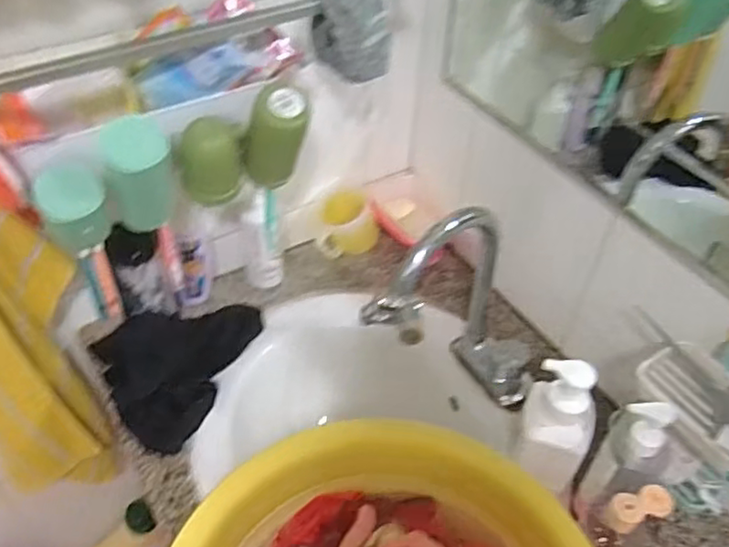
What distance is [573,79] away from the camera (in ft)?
3.639

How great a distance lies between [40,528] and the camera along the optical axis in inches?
46.34

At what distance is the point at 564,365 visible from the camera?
68.9 cm

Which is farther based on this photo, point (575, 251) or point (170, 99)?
point (575, 251)

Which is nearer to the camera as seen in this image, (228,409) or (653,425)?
(653,425)

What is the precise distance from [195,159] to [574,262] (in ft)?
1.621

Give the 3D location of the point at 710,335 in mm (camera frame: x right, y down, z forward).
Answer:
(365, 66, 684)

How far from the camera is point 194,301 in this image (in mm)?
963

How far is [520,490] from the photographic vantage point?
23.56 inches

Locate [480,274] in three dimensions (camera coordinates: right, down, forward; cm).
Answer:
(14.2, 0.2, 78.9)

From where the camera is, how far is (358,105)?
95.3 centimetres

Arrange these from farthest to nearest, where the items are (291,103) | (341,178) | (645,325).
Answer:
(341,178) → (645,325) → (291,103)

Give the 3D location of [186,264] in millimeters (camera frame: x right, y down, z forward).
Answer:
(-254, -12, 922)

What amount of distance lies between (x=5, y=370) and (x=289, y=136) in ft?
1.610

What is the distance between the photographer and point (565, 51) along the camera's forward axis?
3.471 ft

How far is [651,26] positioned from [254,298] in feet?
2.276

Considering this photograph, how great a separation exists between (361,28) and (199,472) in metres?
0.551

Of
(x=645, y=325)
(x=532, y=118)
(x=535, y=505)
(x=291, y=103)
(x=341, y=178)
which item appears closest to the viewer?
(x=535, y=505)

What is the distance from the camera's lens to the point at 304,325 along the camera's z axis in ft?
3.110

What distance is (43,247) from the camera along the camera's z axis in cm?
76.0

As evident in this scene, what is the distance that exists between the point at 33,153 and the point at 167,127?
13.3cm

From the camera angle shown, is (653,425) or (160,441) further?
(160,441)

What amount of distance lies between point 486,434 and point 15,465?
721 millimetres
